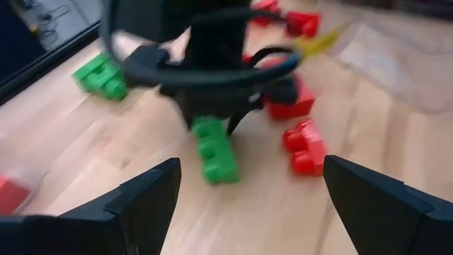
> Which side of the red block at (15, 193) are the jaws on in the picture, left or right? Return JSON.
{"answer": "right"}
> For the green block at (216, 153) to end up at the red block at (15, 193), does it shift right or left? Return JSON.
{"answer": "left"}
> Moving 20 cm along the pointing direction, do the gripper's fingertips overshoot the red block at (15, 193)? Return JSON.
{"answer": true}
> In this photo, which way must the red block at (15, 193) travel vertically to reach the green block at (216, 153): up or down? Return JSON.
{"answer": "up"}
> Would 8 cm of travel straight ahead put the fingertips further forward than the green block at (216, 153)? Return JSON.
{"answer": false}
